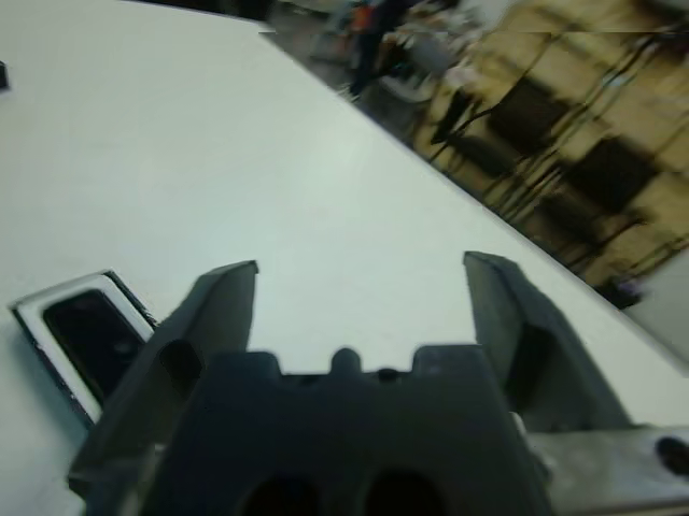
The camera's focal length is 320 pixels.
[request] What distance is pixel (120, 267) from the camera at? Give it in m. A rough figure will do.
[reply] Roughly 0.2 meters.
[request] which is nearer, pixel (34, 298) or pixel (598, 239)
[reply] Pixel (34, 298).
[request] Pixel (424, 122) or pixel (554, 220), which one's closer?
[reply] Pixel (554, 220).
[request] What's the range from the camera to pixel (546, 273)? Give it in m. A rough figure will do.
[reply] Roughly 0.5 meters.
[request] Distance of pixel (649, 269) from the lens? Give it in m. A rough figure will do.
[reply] Roughly 2.0 meters.
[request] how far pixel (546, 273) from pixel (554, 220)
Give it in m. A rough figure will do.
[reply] Roughly 1.7 meters.
